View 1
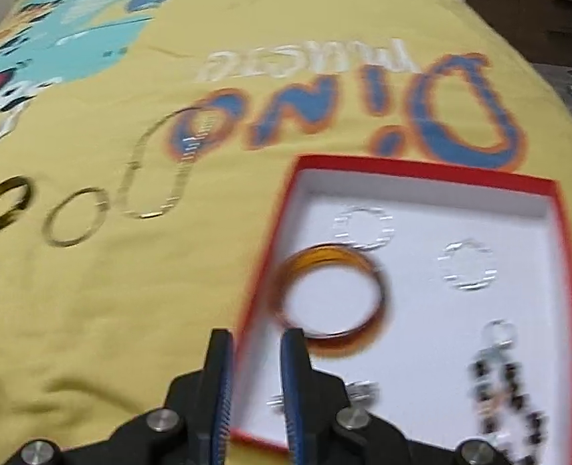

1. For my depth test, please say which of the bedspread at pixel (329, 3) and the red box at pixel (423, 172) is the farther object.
the bedspread
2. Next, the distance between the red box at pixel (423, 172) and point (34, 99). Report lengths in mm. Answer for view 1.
579 mm
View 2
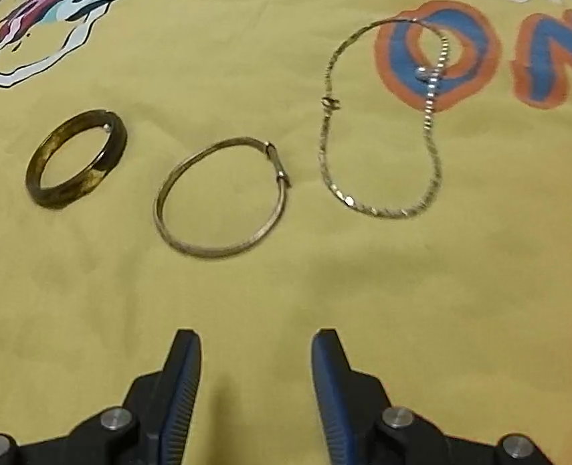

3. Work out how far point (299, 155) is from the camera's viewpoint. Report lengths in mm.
197 mm
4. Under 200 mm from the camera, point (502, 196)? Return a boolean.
true
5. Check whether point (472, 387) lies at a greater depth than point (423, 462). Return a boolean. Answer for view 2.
true
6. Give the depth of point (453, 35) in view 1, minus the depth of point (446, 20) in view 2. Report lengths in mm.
270 mm
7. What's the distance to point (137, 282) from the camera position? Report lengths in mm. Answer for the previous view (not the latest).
289 mm
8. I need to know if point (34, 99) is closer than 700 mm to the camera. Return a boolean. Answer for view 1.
true
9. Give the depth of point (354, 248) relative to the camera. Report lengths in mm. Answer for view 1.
288 mm
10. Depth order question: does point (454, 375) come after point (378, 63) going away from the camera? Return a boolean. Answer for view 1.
false
